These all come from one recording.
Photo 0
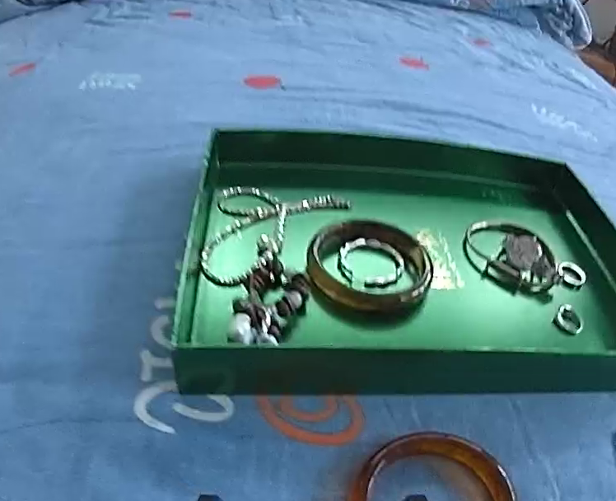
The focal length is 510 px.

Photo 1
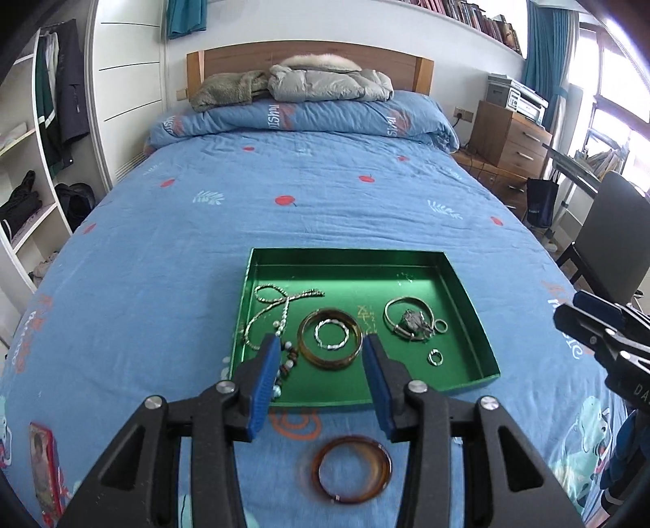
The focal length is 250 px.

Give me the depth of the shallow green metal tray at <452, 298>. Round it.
Around 33 centimetres.
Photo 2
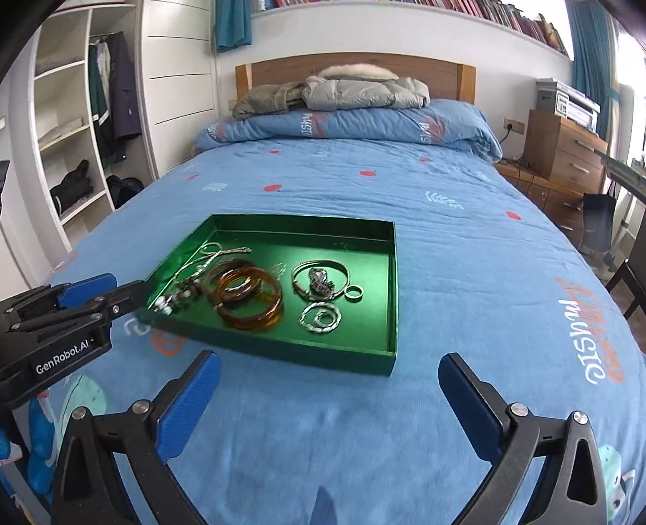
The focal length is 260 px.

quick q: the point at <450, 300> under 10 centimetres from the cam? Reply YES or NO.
NO
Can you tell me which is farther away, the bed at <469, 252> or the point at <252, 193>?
That would be the point at <252, 193>.
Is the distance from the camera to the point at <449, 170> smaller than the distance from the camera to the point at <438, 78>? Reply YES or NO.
YES
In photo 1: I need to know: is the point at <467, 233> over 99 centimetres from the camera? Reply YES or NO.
NO
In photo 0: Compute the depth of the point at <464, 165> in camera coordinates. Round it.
About 40 centimetres.
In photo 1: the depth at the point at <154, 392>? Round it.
Roughly 21 centimetres from the viewpoint.
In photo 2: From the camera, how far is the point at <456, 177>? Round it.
Roughly 66 centimetres from the viewpoint.
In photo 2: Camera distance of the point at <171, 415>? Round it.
Estimated at 6 centimetres.
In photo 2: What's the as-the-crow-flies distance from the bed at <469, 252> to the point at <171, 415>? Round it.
Estimated: 40 centimetres.
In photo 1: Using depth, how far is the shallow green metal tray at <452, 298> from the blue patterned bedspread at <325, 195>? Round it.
It's about 35 centimetres.
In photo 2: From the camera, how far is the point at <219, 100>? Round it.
The depth is 157 centimetres.
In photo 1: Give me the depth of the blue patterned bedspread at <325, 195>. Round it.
About 54 centimetres.
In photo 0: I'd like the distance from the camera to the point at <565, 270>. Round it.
Depth: 33 centimetres.
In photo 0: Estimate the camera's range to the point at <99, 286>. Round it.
Somewhere near 28 centimetres.
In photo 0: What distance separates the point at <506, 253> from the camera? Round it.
Depth: 32 centimetres.
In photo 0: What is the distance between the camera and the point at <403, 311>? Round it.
The camera is 28 centimetres from the point at <403, 311>.
